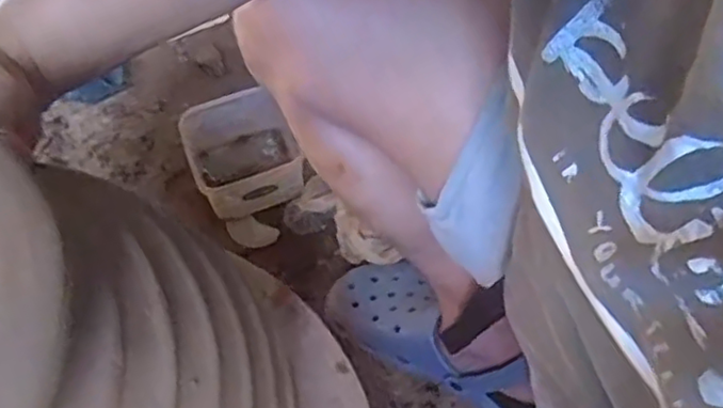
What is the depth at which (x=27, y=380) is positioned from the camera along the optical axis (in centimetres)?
18.3

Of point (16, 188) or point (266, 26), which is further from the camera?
point (266, 26)

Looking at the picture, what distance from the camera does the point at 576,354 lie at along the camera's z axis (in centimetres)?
35.9

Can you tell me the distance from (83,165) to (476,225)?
0.598 meters

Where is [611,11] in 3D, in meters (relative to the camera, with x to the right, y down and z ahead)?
(0.093, -0.072, 0.254)

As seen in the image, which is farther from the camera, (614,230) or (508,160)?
(508,160)

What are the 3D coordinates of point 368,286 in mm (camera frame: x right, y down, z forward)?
(8, 94, 780)

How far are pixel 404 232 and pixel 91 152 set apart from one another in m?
0.520

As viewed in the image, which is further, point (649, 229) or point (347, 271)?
point (347, 271)

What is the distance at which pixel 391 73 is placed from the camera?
1.506ft

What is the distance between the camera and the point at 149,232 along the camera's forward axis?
0.287 m

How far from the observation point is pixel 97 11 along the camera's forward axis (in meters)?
0.339

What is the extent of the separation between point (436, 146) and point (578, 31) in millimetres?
226

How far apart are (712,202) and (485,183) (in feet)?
0.861

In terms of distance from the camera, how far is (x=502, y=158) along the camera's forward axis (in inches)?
18.69

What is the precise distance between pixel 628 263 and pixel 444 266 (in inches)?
12.64

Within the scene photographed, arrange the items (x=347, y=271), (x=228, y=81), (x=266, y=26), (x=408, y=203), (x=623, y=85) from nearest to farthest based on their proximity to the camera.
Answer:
(x=623, y=85) → (x=266, y=26) → (x=408, y=203) → (x=347, y=271) → (x=228, y=81)

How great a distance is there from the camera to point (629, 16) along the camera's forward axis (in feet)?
0.805

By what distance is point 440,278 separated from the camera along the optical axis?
603mm

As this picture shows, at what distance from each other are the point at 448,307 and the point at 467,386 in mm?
107

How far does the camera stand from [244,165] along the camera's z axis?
3.046 ft

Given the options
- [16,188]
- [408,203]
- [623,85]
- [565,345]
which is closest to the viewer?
[16,188]

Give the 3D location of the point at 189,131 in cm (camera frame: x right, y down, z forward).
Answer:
(-22.1, -9.2, 87.6)
